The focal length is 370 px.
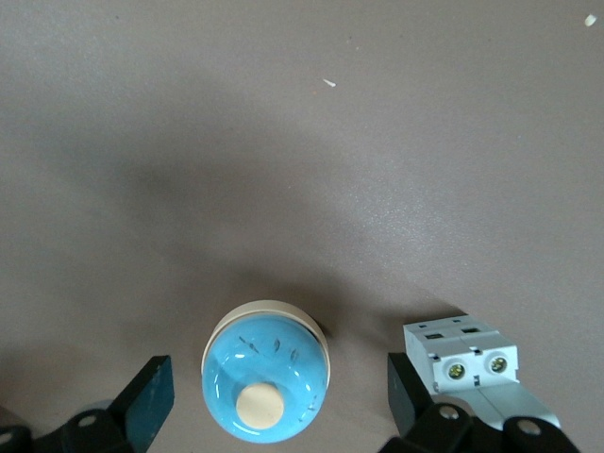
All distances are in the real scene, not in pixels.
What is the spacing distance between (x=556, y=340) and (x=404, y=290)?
3.44 inches

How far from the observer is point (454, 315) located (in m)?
0.189

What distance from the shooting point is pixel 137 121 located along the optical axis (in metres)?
0.175

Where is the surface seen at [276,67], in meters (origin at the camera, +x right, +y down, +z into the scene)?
(-0.013, -0.077, 0.174)

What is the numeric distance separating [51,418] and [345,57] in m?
0.238

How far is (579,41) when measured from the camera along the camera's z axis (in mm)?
176

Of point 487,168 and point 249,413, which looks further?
point 487,168

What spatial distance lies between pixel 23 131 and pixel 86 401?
0.458ft

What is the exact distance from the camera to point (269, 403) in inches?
5.87

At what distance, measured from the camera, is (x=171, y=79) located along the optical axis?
17.3 cm

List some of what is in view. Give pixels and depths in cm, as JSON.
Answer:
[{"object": "bell", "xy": [267, 382], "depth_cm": 15.1}, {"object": "white breaker", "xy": [462, 360], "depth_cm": 14.8}]

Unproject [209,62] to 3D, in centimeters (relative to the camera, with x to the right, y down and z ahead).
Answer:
(-4.5, -7.9, 17.3)

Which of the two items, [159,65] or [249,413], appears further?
[159,65]

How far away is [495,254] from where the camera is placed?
186mm

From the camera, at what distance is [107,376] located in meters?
0.188

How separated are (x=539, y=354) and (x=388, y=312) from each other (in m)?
0.085

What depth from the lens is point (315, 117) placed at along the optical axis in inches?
6.96
